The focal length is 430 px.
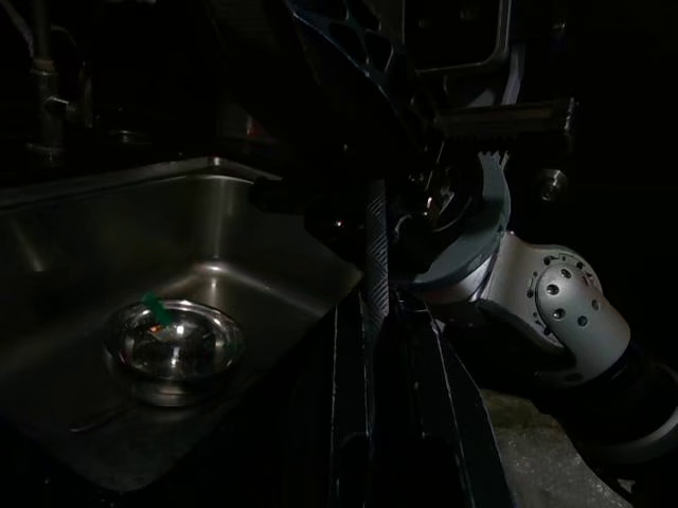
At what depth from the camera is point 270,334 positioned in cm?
62.8

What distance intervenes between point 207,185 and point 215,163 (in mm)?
57

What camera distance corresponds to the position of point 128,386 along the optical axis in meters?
0.468

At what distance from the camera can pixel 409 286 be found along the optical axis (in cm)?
17.3

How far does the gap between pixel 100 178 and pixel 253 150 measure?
29.0cm

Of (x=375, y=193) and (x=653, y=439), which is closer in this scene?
(x=375, y=193)

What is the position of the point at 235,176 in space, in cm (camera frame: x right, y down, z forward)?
(-17.1, -11.7, 70.6)

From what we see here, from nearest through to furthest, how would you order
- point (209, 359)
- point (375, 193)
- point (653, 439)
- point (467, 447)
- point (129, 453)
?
point (467, 447)
point (375, 193)
point (653, 439)
point (129, 453)
point (209, 359)

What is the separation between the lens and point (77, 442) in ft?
1.404

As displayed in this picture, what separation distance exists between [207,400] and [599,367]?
1.400ft

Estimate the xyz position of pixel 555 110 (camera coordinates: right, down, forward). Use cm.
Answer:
(6.1, -3.9, 12.3)

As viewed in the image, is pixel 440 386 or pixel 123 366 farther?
pixel 123 366

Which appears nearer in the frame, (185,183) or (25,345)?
(25,345)

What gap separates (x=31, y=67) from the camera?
19.53 inches

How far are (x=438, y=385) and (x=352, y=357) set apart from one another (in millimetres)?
16

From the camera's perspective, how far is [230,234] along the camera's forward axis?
2.336 feet

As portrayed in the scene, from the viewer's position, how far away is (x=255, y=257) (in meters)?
0.717

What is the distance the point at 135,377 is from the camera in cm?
45.7

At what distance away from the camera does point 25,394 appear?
0.460 m

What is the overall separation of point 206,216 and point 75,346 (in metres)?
0.260

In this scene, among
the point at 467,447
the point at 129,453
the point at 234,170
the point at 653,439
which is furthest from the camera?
the point at 234,170

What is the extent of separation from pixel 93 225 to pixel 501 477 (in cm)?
58.4

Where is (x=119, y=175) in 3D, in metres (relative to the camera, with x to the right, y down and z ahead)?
(-0.292, -0.096, 0.569)
